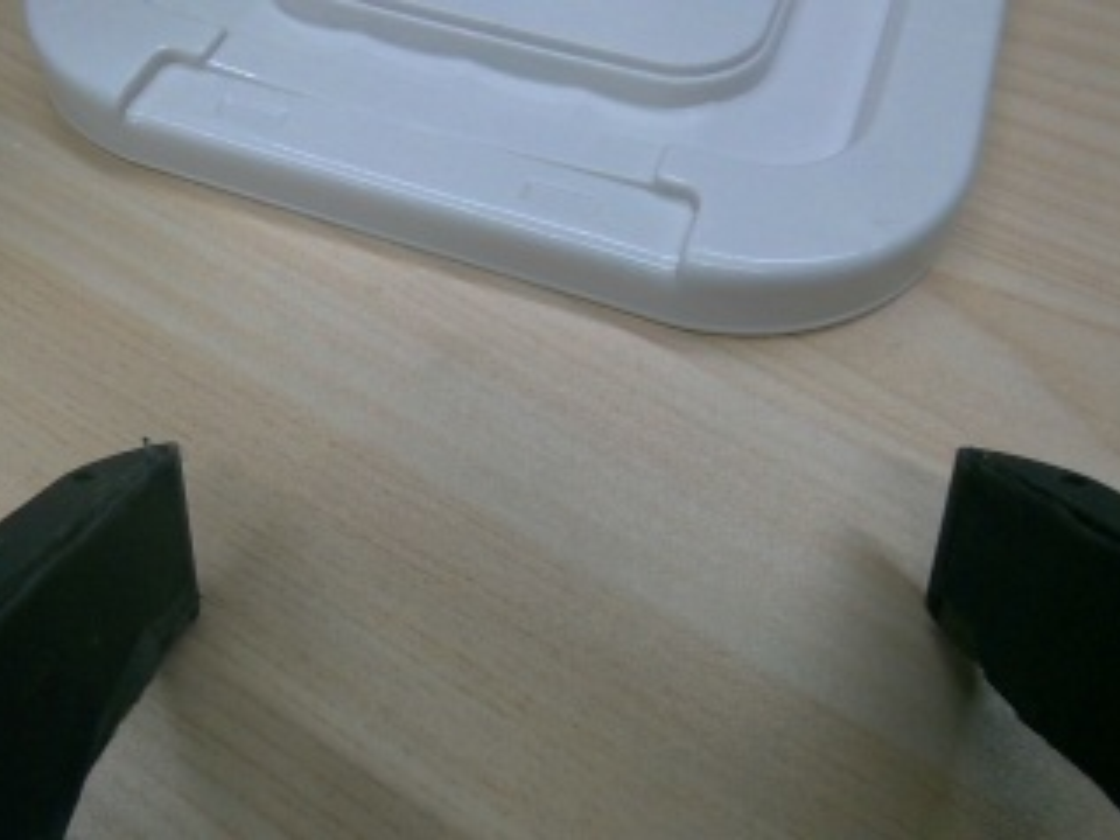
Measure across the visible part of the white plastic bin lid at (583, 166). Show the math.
Actual size ≈ 13.1 cm
Opposite edges: (152, 166), (974, 166)
Size in pixels = 974 - 152 = 822 px
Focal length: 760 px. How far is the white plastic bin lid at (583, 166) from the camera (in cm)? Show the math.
Depth = focal length * actual size / size in pixels = 760 * 13.1 / 822 = 12.1 cm
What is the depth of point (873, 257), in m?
0.107
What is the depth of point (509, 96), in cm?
13.0
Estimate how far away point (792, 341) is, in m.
0.114
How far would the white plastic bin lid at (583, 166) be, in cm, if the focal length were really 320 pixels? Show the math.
Depth = focal length * actual size / size in pixels = 320 * 13.1 / 822 = 5.1 cm
